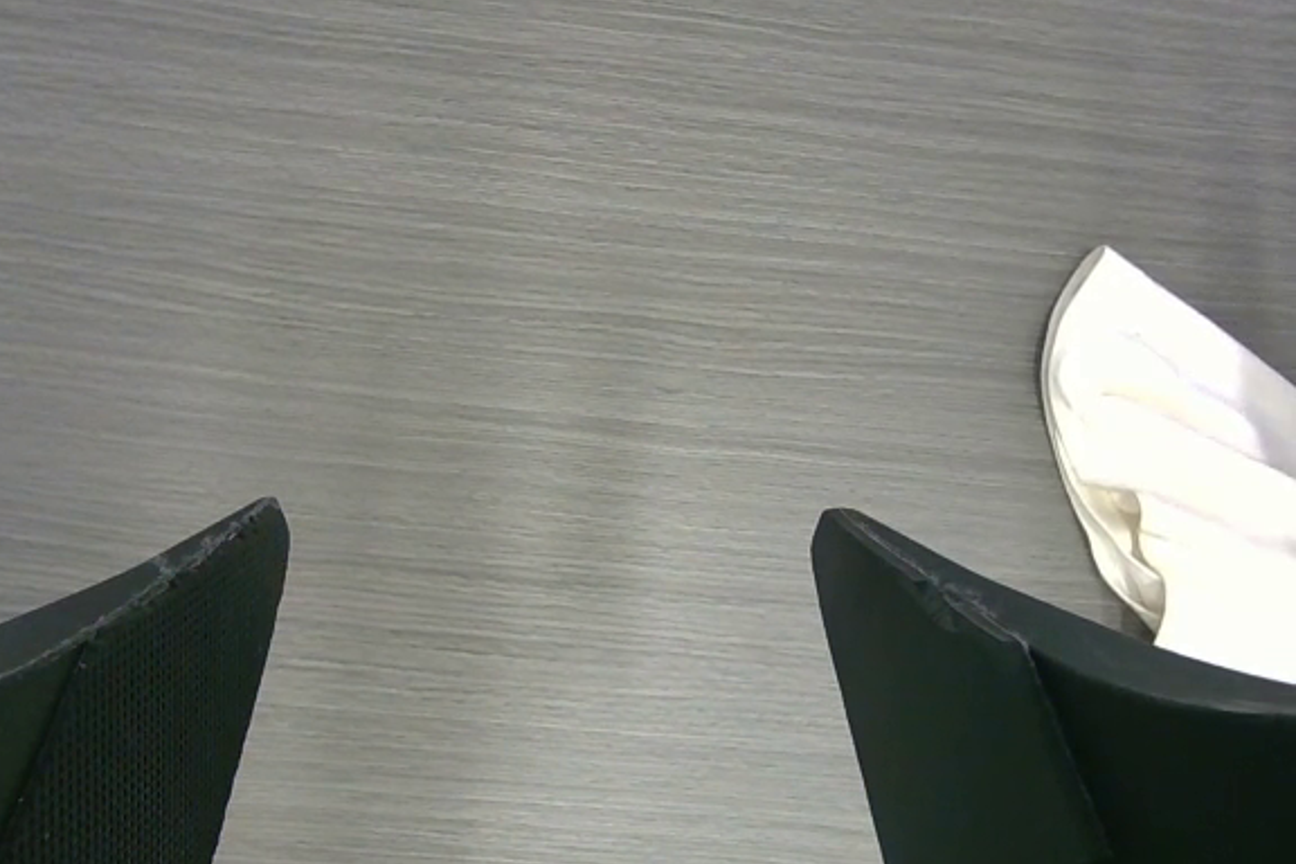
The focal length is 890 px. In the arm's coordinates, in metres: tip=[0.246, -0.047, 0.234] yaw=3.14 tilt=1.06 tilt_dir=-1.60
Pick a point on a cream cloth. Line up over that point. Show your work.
Cream cloth: pixel (1168, 419)
Where the gripper would land: (538, 560)
Offset right in the image ≈ 0.265 m
Offset up in the image ≈ 0.057 m
Image right, in the arm's axes = (cos(yaw), sin(yaw)) = (cos(3.14), sin(3.14)) = (-1.000, 0.002)
Image up, in the arm's axes = (-sin(yaw), cos(yaw)) = (-0.002, -1.000)
Move = offset right × image right + offset up × image up = 0.265 × (-1.000, 0.002) + 0.057 × (-0.002, -1.000) = (-0.265, -0.056) m
New position = tip + move = (0.246, -0.047) + (-0.265, -0.056) = (-0.019, -0.103) m
Distance to move = √((-0.265)² + (-0.056)²) = 0.271 m
Lined up before the move (within 0.02 m)? 0.271 ≥ 0.02, so no
